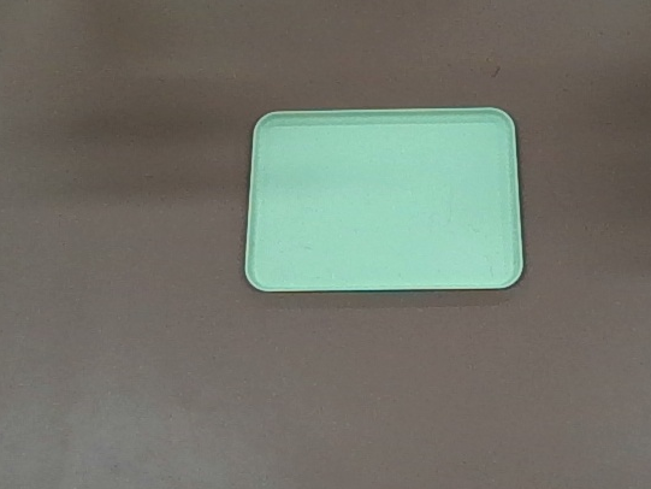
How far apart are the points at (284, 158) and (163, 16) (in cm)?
32.0
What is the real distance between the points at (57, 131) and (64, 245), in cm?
17.9
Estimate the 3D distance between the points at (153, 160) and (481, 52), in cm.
51.9
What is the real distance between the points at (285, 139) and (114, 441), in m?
0.468
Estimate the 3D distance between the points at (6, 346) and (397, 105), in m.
0.637
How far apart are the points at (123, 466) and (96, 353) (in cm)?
15.2
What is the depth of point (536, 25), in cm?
123.3
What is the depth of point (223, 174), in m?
1.158
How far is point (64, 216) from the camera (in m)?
1.139
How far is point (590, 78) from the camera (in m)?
1.200
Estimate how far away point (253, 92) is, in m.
1.203
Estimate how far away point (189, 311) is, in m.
1.084
